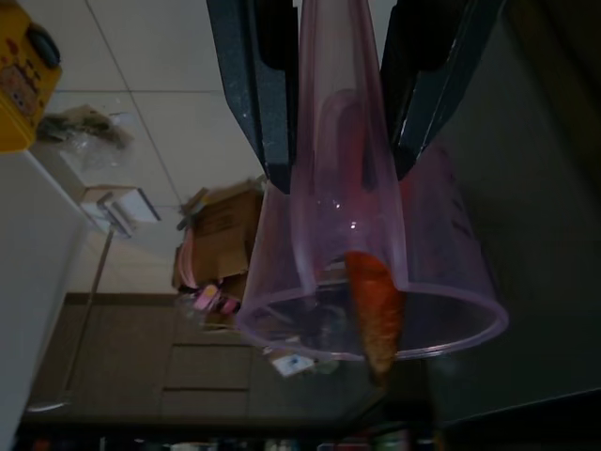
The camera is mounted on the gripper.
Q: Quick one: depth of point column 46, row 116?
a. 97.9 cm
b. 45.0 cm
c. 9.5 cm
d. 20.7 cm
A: a
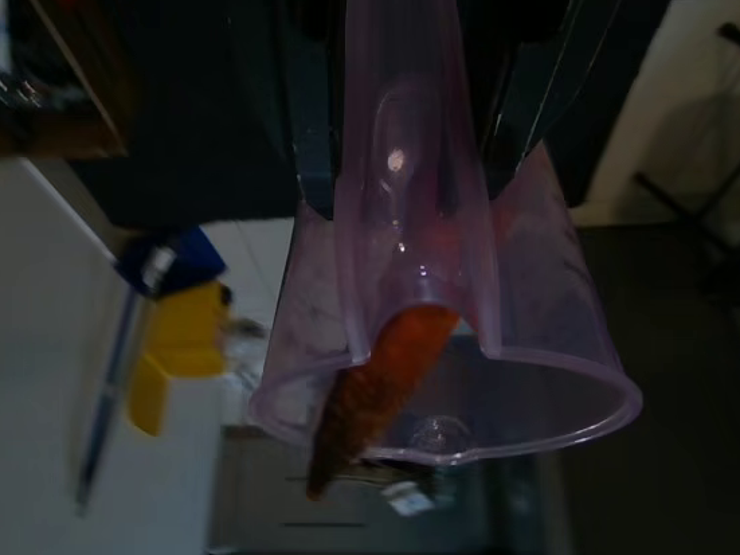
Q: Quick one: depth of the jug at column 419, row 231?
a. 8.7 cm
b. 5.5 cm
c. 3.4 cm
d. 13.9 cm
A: a
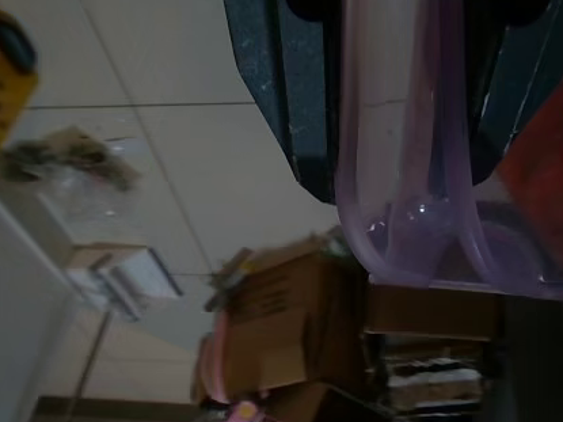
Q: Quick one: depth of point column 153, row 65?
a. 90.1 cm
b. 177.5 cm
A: a
